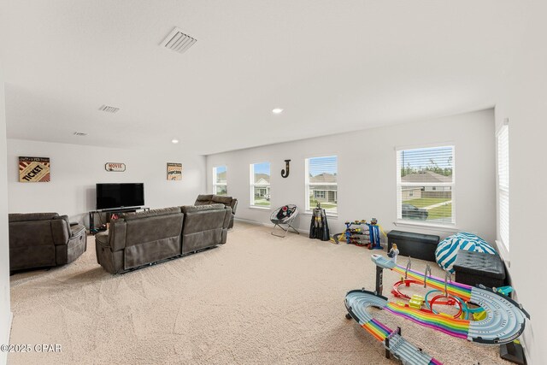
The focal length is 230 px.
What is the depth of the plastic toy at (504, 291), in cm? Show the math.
Endpoints: (496, 291), (512, 288)
True size ≈ 15.9 cm
Apparent size = √((512 - 496)² + (291 - 288)²) = 16 px
Distance = focal length × true size / apparent size = 230 × 15.9 / 16 = 228.6 cm
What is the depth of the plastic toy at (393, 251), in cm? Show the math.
Endpoints: (396, 243), (391, 260)
True size ≈ 19.0 cm
Apparent size = √((396 - 391)² + (260 - 243)²) = 18 px
Distance = focal length × true size / apparent size = 230 × 19.0 / 18 = 242.8 cm
